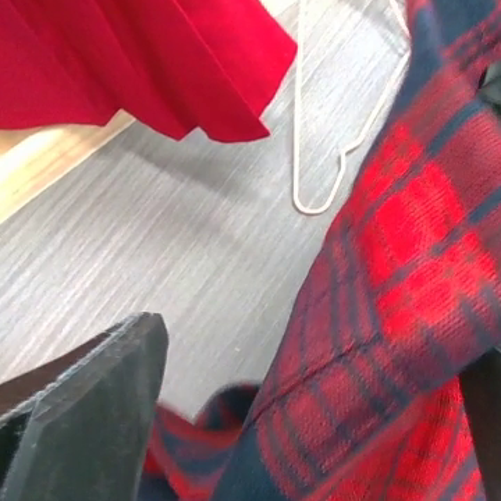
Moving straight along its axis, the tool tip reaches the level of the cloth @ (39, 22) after 29.6 cm.
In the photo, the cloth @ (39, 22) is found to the left of the gripper.
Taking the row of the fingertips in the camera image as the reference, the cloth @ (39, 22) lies above it.
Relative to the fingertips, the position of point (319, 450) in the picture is lower.
